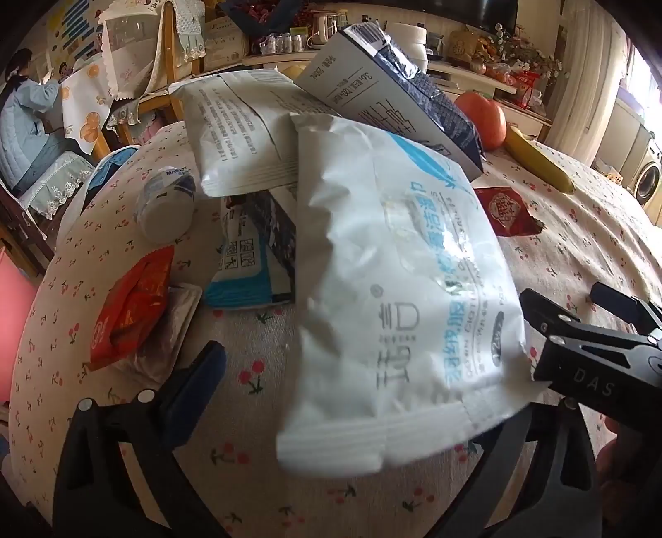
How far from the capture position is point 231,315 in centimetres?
13.9

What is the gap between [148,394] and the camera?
6.0cm

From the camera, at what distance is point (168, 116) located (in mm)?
1294

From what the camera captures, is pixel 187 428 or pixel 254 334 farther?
pixel 254 334

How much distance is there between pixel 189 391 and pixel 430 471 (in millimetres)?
115

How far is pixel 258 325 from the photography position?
136mm

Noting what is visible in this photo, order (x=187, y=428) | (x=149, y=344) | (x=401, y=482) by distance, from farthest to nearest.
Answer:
1. (x=149, y=344)
2. (x=401, y=482)
3. (x=187, y=428)

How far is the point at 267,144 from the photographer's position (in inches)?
4.18

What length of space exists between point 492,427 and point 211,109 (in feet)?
0.597

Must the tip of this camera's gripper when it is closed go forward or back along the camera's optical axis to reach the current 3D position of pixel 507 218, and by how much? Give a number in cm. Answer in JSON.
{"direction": "forward", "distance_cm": 2.6}

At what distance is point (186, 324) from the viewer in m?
0.130

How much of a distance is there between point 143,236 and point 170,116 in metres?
1.811

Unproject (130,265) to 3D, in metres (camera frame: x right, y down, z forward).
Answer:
(-0.160, -0.004, 0.161)

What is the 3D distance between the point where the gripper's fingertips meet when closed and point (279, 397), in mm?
41

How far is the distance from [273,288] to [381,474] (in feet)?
0.374

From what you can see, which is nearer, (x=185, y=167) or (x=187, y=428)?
(x=187, y=428)

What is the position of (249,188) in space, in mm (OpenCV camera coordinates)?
(-32, -34, 99)

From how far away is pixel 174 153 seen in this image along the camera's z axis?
10.52 inches

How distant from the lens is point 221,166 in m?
0.097

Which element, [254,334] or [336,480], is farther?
[254,334]

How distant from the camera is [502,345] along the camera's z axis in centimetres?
7.0

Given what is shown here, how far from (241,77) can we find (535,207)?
29.8 cm

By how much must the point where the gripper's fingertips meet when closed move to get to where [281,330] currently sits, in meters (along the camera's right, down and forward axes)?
(-0.025, -0.002, 0.004)

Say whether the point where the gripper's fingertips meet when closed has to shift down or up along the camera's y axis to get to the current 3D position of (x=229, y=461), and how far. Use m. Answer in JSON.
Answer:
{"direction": "down", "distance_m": 0.060}

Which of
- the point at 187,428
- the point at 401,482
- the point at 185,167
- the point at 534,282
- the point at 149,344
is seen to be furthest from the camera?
the point at 185,167

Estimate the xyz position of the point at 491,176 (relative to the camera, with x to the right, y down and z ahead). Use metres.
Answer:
(0.183, -0.105, 0.225)

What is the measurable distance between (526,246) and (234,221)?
0.233 meters
